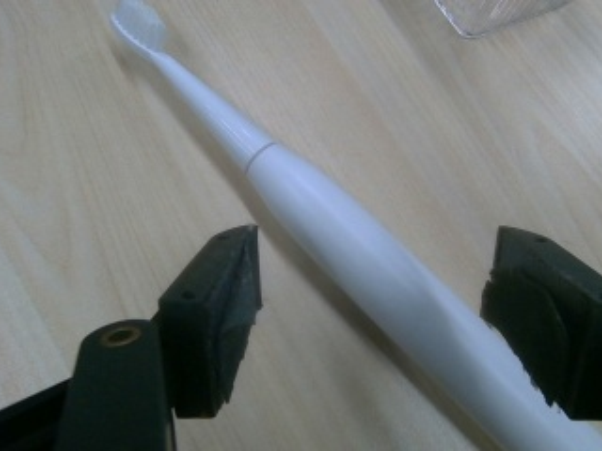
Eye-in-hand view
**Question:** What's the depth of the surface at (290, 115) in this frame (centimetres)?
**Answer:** 16.9 centimetres

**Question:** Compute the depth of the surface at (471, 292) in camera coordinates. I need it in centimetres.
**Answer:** 15.2 centimetres

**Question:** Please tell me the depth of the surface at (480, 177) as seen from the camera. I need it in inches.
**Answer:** 6.6 inches

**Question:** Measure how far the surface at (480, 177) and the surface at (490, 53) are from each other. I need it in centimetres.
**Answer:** 6.8 centimetres

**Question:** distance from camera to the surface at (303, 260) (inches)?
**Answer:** 5.9 inches

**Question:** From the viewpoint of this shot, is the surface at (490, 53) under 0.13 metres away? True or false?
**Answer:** false

